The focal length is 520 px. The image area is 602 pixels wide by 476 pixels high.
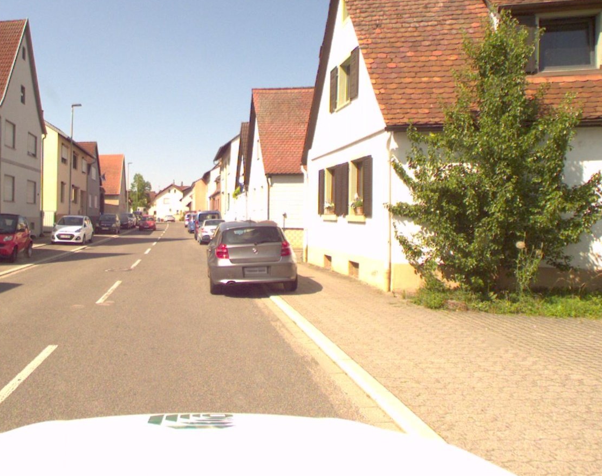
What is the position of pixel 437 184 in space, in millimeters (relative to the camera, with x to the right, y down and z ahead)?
(2117, -892, 9349)

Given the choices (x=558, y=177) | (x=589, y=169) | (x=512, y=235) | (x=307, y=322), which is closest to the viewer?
(x=307, y=322)

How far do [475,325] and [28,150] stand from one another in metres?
27.4

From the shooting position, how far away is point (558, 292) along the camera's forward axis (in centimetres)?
1023

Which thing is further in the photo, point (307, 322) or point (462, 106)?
point (462, 106)

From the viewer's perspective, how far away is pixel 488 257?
921 centimetres

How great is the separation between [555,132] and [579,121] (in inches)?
39.2

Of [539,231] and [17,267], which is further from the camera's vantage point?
[17,267]

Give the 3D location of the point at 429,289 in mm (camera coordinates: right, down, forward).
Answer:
(2092, 872, 9980)

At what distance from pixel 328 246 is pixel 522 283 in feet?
18.1

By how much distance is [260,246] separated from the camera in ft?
32.4

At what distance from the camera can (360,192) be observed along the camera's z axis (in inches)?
518

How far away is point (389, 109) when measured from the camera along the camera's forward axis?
418 inches

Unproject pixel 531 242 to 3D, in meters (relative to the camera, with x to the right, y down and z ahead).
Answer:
(3.88, 0.05, 10.46)

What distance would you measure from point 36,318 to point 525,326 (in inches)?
268

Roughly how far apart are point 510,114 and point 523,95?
0.39 metres

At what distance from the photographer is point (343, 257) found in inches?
530

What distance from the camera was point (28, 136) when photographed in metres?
27.1

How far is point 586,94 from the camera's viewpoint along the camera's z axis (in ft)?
34.9

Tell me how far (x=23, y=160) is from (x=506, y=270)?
82.4 feet

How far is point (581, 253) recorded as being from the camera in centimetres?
1058

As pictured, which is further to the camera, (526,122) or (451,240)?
(526,122)

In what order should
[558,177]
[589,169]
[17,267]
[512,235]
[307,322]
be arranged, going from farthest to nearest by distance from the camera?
[17,267] → [589,169] → [512,235] → [558,177] → [307,322]
